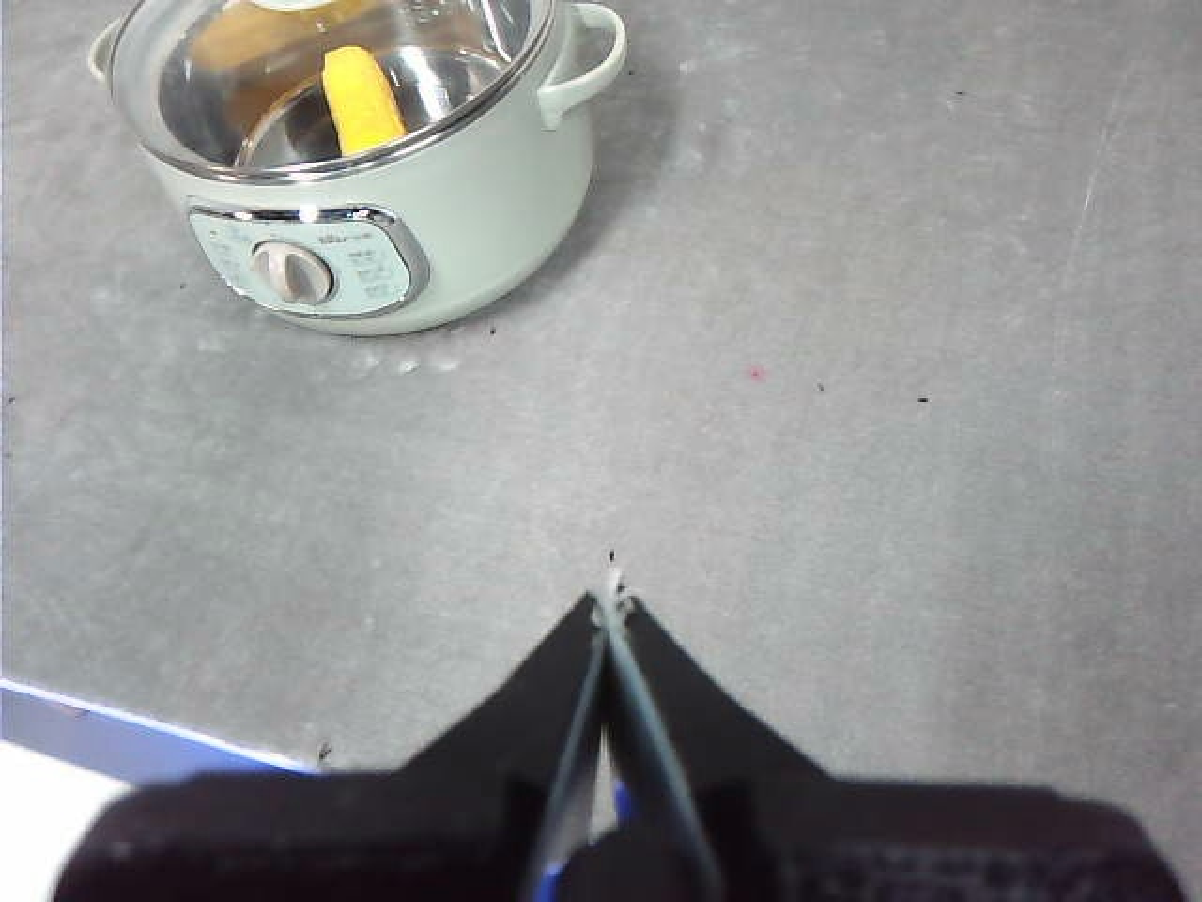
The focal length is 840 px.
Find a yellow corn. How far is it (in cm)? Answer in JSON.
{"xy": [361, 98], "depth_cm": 49.9}
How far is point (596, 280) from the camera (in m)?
0.514
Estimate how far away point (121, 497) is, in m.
0.474
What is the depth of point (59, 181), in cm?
61.2
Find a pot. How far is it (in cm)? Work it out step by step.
Pixel: (357, 198)
Edges: (154, 168), (592, 168)
Apparent span = 592 − 154 = 438 px
Physical span ≈ 22.9 cm
Depth = focal length × physical span / apparent span = 840 × 22.9 / 438 = 43.9 cm
